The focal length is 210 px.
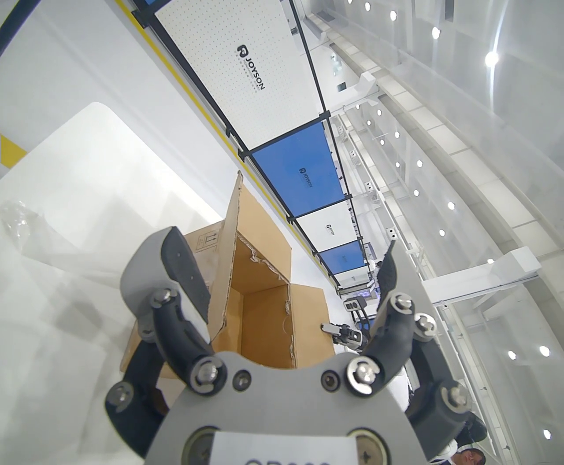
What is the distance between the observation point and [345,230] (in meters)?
4.134

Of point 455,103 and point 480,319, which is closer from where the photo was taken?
point 455,103

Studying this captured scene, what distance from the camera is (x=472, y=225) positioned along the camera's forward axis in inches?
198.66

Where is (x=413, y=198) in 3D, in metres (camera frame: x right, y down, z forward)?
(4.166, -1.118, 6.799)

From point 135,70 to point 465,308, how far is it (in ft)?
29.758

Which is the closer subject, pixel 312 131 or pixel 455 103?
pixel 312 131

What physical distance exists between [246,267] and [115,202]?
30.5 centimetres

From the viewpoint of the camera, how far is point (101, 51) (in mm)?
1203

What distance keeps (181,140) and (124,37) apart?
0.826 m

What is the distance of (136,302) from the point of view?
81 millimetres

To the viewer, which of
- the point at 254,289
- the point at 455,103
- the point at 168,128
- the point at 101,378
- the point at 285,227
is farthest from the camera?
the point at 455,103

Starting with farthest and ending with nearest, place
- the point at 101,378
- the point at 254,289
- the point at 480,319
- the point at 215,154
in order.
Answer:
the point at 480,319
the point at 215,154
the point at 254,289
the point at 101,378

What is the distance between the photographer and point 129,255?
371 millimetres

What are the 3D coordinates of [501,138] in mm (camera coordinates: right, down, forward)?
(4441, -1960, 3987)

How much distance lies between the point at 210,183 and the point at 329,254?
134.52 inches

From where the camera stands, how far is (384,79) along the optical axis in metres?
6.193

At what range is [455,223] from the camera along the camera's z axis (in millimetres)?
5490

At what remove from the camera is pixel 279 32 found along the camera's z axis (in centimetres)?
177.4

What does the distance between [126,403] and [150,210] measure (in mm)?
464

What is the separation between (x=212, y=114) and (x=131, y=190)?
7.476 ft

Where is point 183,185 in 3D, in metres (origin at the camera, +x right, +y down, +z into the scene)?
(-0.280, -0.129, 0.566)

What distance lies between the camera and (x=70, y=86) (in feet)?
3.182

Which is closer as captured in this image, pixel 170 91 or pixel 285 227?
pixel 170 91
